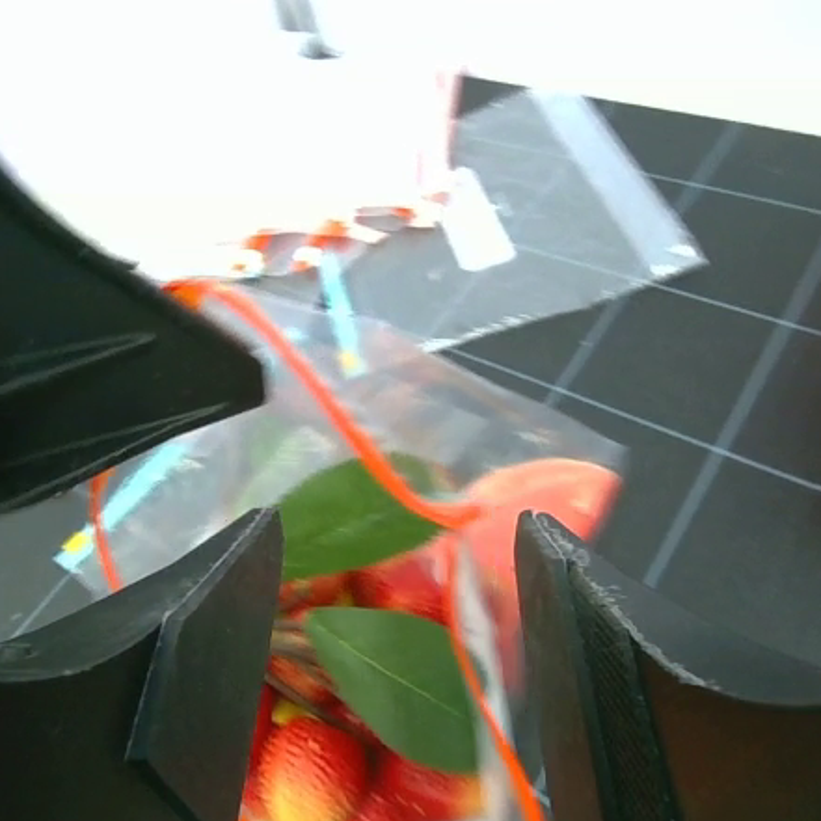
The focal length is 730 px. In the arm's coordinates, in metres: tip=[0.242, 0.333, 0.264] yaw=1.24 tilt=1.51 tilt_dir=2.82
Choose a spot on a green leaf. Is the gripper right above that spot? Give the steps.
Green leaf: pixel (425, 712)
Where the gripper would land: (522, 787)
Gap right in the image ≈ -0.013 m
Gap up in the image ≈ -0.009 m (measured in the arm's xy plane; from this camera angle, the point appears above the landing spot)
Image right, in the arm's axes = (cos(yaw), sin(yaw)) = (cos(1.24), sin(1.24)) = (0.325, 0.946)
Image up, in the arm's axes = (-sin(yaw), cos(yaw)) = (-0.946, 0.325)
Move = gap right * image right + gap up * image up = -0.013 * (0.325, 0.946) + (-0.009) * (-0.946, 0.325) = (0.004, -0.015) m
New position = tip + move = (0.242, 0.333) + (0.004, -0.015) = (0.246, 0.318) m
Distance to move = sqrt(0.004^2 + (-0.015)^2) = 0.016 m
Lined up (within 0.02 m)? 0.016 < 0.02, so yes
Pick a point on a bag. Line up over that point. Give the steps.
Bag: pixel (378, 661)
Where the gripper would land: (522, 787)
Gap right in the image ≈ -0.024 m
Gap up in the image ≈ 0.003 m
Image right, in the arm's axes = (cos(yaw), sin(yaw)) = (cos(1.24), sin(1.24)) = (0.325, 0.946)
Image up, in the arm's axes = (-sin(yaw), cos(yaw)) = (-0.946, 0.325)
Move = gap right * image right + gap up * image up = -0.024 * (0.325, 0.946) + 0.003 * (-0.946, 0.325) = (-0.011, -0.022) m
New position = tip + move = (0.242, 0.333) + (-0.011, -0.022) = (0.231, 0.311) m
Distance to move = sqrt((-0.011)^2 + (-0.022)^2) = 0.025 m
Lined up before the move (within 0.02 m)? 0.025 >= 0.02, so no
